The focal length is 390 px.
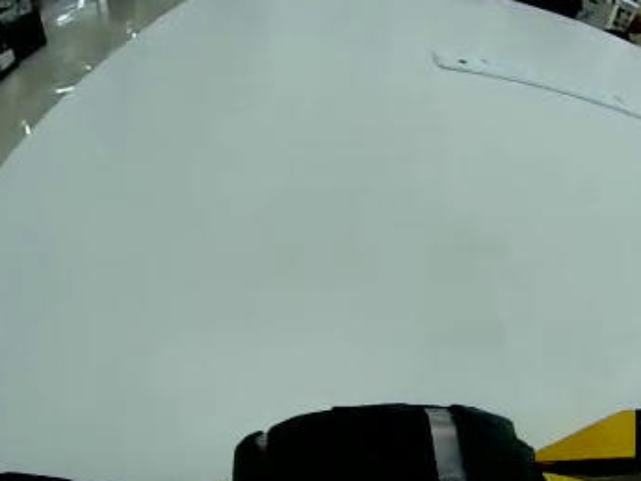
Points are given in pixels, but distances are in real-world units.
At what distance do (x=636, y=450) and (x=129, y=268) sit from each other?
261 mm

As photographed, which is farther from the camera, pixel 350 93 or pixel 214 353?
pixel 350 93

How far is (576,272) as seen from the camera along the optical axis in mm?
200

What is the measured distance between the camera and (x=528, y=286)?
0.632 feet

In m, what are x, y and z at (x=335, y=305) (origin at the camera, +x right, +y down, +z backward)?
(0.007, 0.031, -0.188)

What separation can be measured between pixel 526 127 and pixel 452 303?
8.65 inches

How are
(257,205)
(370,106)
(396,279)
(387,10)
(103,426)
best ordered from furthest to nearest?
(387,10) > (370,106) > (257,205) > (396,279) > (103,426)

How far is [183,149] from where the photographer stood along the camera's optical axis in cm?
28.2

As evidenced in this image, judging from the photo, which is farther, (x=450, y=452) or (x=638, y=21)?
(x=638, y=21)

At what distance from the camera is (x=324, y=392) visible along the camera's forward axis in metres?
0.16

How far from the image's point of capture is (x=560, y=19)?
0.73m

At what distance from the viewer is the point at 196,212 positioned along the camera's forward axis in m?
0.23

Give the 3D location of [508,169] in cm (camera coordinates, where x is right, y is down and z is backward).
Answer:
(13.5, -5.6, -26.4)

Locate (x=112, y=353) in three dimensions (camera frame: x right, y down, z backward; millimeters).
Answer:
(-107, 51, -172)

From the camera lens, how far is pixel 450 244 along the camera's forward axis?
0.702 feet

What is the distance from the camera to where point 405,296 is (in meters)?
0.19

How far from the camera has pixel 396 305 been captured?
0.19m

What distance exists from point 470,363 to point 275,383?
0.09 m

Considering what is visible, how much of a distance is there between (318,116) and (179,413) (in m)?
0.24

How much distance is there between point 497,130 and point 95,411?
343 mm

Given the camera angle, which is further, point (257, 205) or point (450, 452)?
point (257, 205)

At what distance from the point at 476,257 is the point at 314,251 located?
0.294ft

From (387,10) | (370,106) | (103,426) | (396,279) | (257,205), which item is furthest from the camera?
(387,10)
